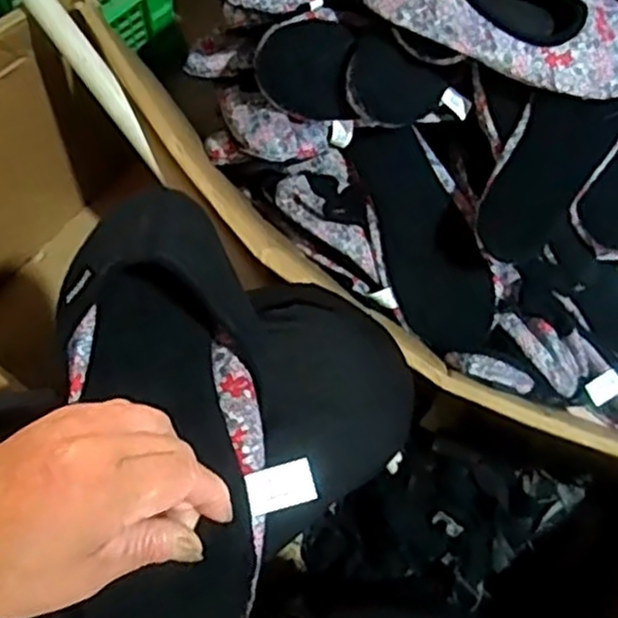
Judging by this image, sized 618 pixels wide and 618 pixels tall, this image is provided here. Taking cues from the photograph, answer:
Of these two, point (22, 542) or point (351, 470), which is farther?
point (351, 470)

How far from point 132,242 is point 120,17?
1.771 ft

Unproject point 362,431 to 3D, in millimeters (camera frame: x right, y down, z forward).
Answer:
(34, 77, 467)

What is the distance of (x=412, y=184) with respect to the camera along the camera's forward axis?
714 millimetres

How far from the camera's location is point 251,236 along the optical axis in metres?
0.610

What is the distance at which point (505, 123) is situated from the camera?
68.4 cm

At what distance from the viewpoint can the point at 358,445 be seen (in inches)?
18.40

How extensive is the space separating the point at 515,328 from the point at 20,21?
515 millimetres

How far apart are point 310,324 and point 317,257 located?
309mm

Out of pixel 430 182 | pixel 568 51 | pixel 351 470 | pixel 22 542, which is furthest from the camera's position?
pixel 430 182

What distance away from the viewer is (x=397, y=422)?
0.490 m

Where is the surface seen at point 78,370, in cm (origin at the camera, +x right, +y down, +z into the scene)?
(-12.6, 3.4, 39.9)

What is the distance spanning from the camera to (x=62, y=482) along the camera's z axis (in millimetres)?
294

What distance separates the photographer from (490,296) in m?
0.691

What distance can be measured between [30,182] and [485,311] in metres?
0.489

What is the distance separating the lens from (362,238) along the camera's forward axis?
2.385 feet

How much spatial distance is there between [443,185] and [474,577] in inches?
14.85

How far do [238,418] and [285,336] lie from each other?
0.071 meters

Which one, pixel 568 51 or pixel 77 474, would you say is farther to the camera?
pixel 568 51

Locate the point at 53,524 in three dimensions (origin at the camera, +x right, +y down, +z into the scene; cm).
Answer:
(-10.1, 8.5, 29.0)

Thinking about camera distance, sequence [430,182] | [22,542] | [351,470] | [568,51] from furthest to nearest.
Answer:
1. [430,182]
2. [568,51]
3. [351,470]
4. [22,542]

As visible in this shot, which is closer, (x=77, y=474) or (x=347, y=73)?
(x=77, y=474)

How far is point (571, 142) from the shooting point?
664 mm
